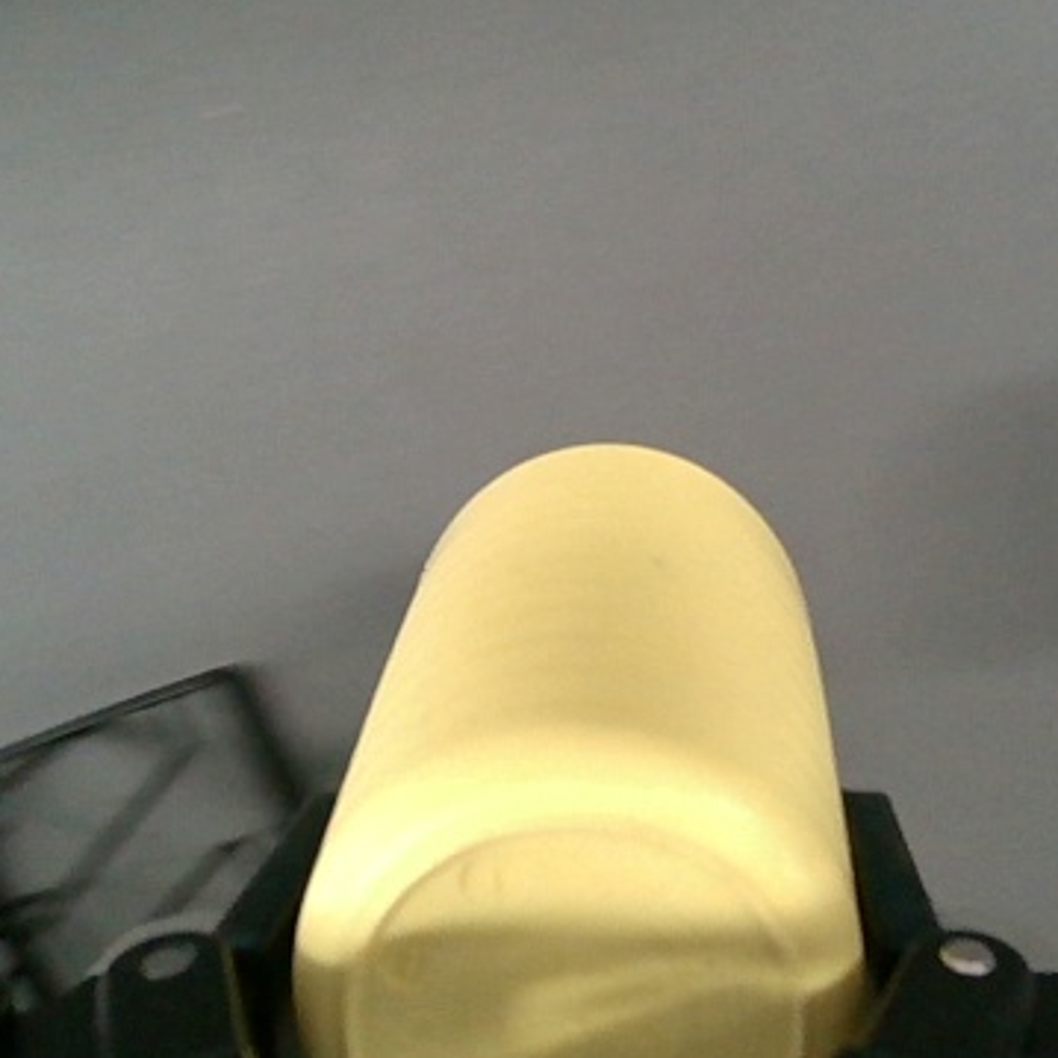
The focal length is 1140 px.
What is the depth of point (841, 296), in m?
0.323
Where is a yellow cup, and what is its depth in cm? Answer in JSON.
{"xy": [579, 932], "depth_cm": 10.6}
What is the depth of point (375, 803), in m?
0.112
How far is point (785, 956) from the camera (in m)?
0.106
